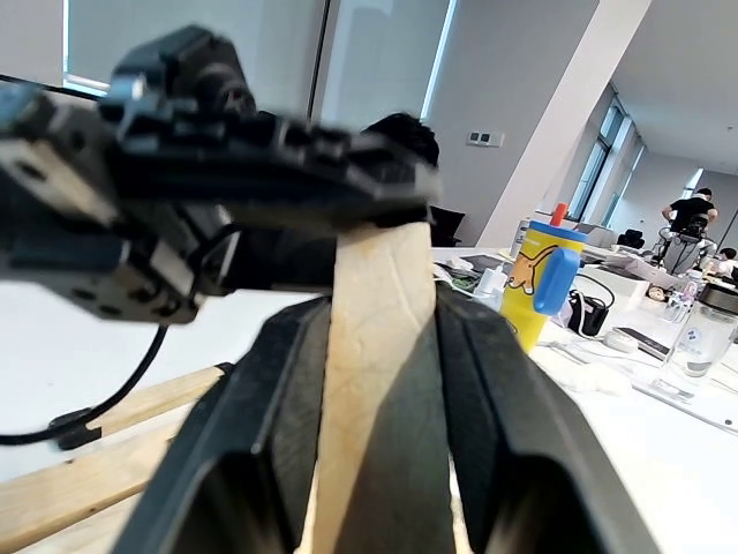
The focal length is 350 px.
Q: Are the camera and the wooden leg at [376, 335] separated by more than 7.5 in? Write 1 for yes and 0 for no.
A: 0
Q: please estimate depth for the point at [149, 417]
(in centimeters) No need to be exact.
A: 26 cm
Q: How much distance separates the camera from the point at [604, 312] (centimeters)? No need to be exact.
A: 72 cm
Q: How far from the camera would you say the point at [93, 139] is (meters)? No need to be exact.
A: 0.08 m
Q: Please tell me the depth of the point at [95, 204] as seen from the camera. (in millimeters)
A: 85 mm
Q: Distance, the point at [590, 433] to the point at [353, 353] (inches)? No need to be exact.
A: 2 in
